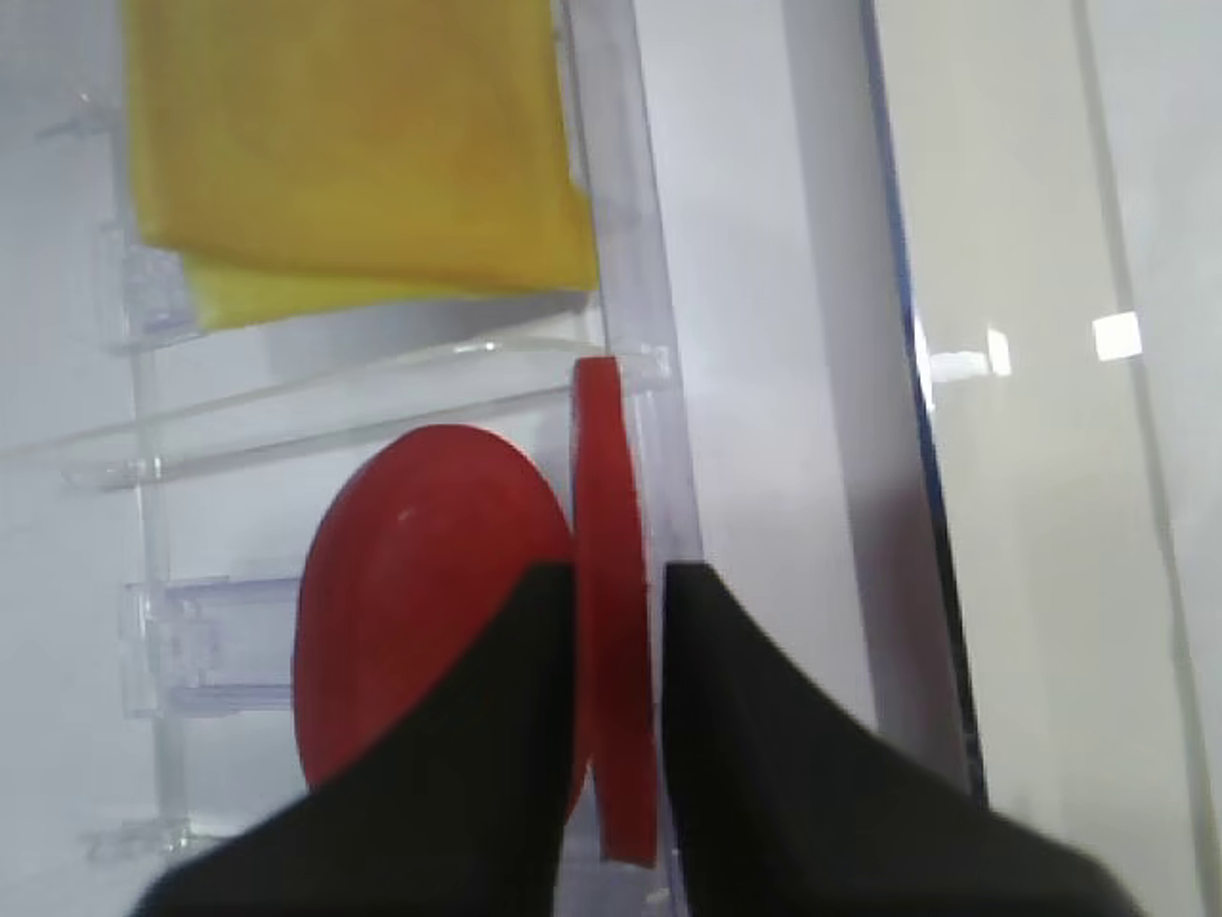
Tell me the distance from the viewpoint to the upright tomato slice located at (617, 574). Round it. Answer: Around 11 cm
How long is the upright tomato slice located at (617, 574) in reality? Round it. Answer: Around 7 cm
